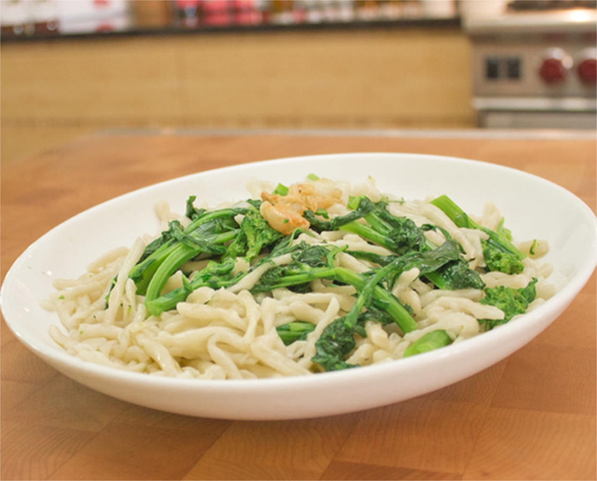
The red stove knob located at (555, 66) and point (261, 368): distance in m? Digits only.
Answer:
1.18
Find the depth of the red stove knob located at (555, 66). Report lengths in m. Digits only.
Answer:
1.82
What's the depth of point (75, 39) in this frame in m? Digits only.
Answer:
2.25
Determine the additional camera distance of point (318, 48) over point (261, 368). Report lengths in m. Digits only.
Answer:
1.23
